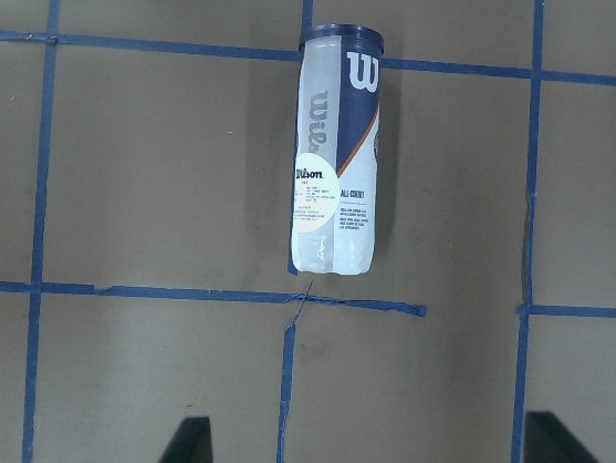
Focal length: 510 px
camera to the spot at (308, 291) distance pls
A: 9.7 inches B: 41.1 inches C: 20.0 inches
Answer:
C: 20.0 inches
dist the spot at (256, 226) to the spot at (90, 401)?
A: 13.7 inches B: 9.1 inches
Answer:
B: 9.1 inches
How far from the camera would you say the spot at (1, 183) is?
A: 19.5 inches B: 33.5 inches
Answer:
A: 19.5 inches
What's the distance from my viewpoint to the spot at (599, 280)?
A: 53.5 inches B: 20.3 inches C: 33.0 inches D: 12.5 inches
Answer:
B: 20.3 inches
